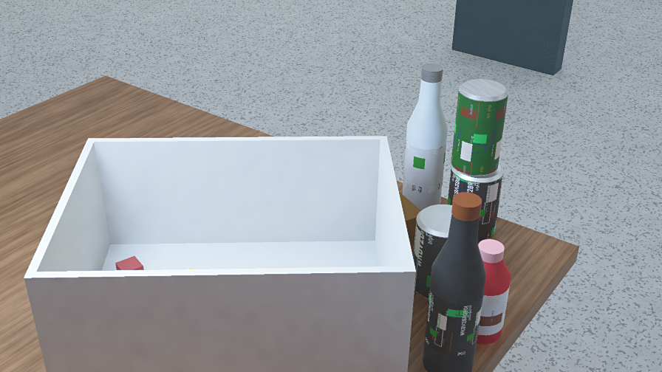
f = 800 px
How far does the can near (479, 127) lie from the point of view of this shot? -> about 106.7 centimetres
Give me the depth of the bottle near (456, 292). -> about 86.2 centimetres
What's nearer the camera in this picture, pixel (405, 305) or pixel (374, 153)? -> pixel (405, 305)
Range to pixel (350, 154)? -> about 108.6 centimetres
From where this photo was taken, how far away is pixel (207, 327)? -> about 85.6 centimetres
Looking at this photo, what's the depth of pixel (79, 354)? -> about 86.9 centimetres
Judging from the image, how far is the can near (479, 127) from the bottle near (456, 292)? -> about 28.9 centimetres
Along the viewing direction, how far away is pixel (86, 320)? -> about 84.4 centimetres
